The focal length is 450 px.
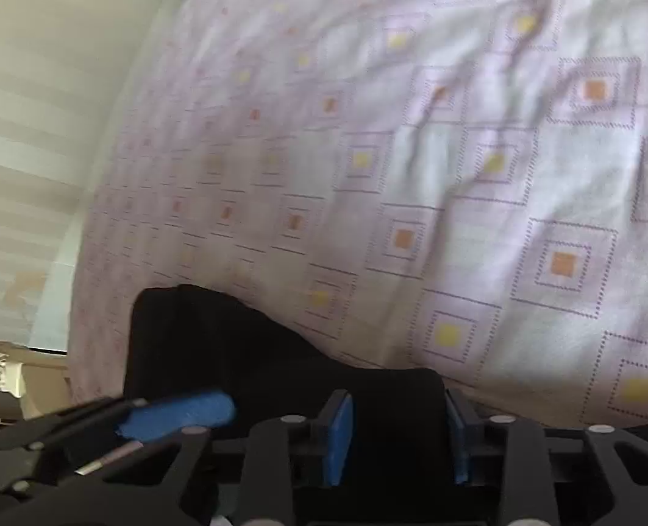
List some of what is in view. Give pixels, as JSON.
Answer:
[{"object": "pants", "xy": [386, 422]}]

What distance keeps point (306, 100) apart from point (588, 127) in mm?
200

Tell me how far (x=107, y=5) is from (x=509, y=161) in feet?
4.526

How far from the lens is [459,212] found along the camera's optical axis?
20.7 centimetres

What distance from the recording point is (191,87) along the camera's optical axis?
48.5 cm

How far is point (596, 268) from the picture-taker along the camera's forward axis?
156mm

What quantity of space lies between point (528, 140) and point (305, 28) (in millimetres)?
235

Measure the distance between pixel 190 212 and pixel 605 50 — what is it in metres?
0.353

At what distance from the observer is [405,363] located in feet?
0.707

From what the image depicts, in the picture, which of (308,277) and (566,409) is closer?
(566,409)

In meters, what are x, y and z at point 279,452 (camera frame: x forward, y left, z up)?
(0.081, 0.009, -0.036)

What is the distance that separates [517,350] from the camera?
0.175 meters

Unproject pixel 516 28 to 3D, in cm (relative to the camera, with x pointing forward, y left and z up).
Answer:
(19.9, -9.5, 12.6)

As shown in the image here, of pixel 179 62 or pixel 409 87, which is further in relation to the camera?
pixel 179 62

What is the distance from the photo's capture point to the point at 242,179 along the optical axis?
0.350 m

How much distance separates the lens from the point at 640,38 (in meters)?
0.150

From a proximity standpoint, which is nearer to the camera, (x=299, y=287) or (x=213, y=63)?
(x=299, y=287)

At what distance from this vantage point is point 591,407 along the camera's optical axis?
14.8 centimetres
